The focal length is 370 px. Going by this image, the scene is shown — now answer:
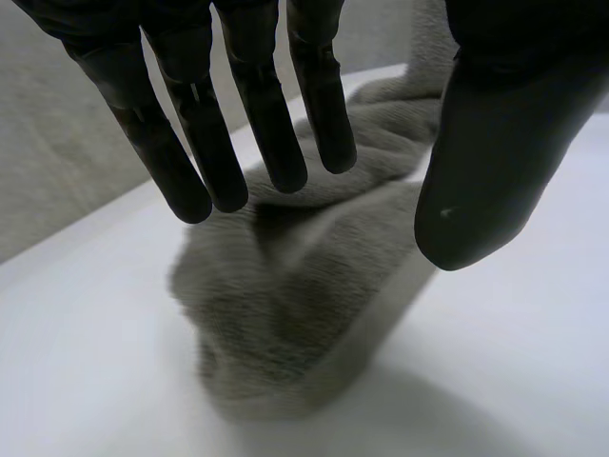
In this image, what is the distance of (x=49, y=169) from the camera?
60.9 centimetres

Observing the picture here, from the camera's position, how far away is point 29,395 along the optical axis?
0.900 ft

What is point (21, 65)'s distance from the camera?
56.4 cm

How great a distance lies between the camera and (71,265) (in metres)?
0.47

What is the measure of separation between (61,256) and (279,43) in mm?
634

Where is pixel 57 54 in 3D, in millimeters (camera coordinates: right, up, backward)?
(-395, 282, -590)

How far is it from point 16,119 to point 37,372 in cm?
46.0

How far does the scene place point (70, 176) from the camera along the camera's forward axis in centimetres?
62.9

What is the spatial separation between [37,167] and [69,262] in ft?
0.74

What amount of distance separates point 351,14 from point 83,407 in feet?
3.39

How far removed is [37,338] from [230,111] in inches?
23.08

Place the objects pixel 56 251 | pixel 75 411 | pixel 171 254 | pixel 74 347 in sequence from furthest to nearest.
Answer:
pixel 56 251 → pixel 171 254 → pixel 74 347 → pixel 75 411

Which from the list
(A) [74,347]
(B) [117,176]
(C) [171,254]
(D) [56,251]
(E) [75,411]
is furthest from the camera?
(B) [117,176]

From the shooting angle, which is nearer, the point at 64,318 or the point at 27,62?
the point at 64,318

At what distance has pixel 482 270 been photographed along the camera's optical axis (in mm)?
261

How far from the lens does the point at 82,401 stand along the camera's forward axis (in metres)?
0.25

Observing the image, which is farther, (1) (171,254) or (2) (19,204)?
(2) (19,204)

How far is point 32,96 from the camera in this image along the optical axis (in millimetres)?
579

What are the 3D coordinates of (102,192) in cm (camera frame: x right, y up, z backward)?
(-36.4, 7.0, -66.5)

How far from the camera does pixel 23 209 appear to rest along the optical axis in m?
0.59

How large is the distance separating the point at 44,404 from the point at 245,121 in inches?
26.52

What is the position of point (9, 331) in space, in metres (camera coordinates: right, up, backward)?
(-0.296, -0.100, -0.371)

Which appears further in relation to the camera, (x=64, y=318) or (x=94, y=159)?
(x=94, y=159)
